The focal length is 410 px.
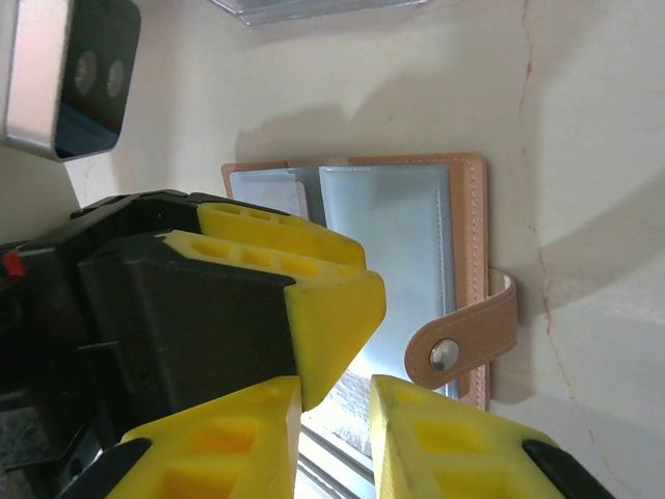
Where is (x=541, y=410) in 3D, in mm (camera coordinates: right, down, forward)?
(74, 56, 141)

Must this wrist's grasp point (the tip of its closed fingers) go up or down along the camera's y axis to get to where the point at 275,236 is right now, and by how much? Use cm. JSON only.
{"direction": "up", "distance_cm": 3.8}

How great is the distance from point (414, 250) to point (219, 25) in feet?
0.522

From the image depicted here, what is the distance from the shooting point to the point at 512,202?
12.8cm

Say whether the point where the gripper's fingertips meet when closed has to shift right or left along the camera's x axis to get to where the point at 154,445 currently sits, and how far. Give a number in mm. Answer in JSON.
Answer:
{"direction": "left", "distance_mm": 28}

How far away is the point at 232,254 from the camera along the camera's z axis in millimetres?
109

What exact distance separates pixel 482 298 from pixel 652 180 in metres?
0.058

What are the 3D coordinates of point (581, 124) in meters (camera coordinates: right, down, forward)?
(0.067, -0.034, 0.109)

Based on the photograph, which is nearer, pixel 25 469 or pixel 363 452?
pixel 25 469

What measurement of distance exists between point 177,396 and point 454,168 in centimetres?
10.4

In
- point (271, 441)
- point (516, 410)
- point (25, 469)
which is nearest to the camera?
point (271, 441)

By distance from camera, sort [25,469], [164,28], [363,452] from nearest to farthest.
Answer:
1. [25,469]
2. [363,452]
3. [164,28]

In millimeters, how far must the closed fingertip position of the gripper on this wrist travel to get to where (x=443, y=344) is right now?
38

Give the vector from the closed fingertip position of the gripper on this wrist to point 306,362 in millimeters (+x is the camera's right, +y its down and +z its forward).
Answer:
(-7, -7, 4)

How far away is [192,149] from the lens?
0.270 meters

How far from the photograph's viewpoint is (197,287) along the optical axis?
0.299 feet

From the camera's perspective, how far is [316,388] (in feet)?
0.332

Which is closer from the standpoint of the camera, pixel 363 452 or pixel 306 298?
pixel 306 298

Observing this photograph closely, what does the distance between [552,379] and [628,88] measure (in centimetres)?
9.0

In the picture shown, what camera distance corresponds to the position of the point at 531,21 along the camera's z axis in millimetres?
110

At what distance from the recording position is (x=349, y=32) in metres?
0.155

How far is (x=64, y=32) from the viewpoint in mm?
90

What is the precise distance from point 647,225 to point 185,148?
25.8 centimetres

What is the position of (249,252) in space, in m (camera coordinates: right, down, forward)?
(-0.022, 0.001, 0.113)

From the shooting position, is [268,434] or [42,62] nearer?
[268,434]

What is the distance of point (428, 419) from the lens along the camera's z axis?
0.231 feet

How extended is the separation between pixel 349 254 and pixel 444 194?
0.039 m
